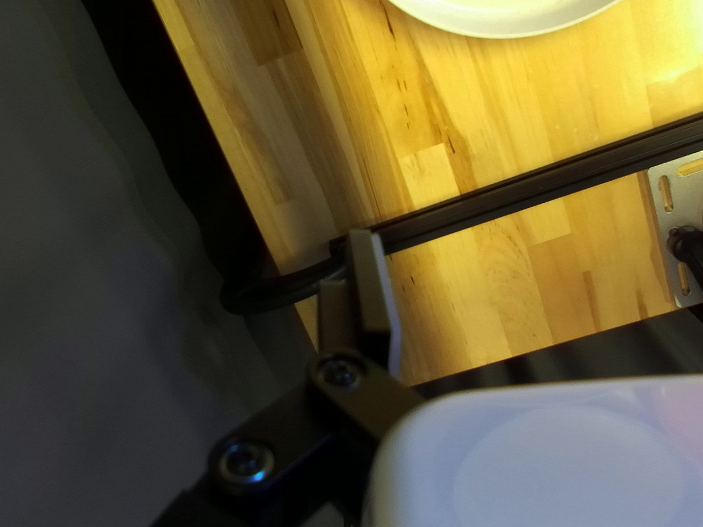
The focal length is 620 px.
How far from the camera would you say the black rail at 602,165 is in cm? 46.4 cm.
how far away is the spot at 436,290 from the camera in this shot
(Unit: cm) 51.2 cm.
how about the spot at 108,401, is it farther than 26 cm from the camera
Write 1 for yes and 0 for no. 1
how far away is the spot at 138,417 from the camera in this shot
(Unit: cm) 44.7 cm.
Which is farther away in this picture, the spot at 11,100 or the spot at 668,271? The spot at 668,271.
Could you estimate how much farther the spot at 643,308 is from the camera than the spot at 301,45 in cm? 9.6 cm.
How far does the spot at 11,100 sit from the black rail at 602,165 in cm? 42.6 cm.
how far away is the spot at 108,401 from the spot at 643,308
(Unit: cm) 42.2 cm.
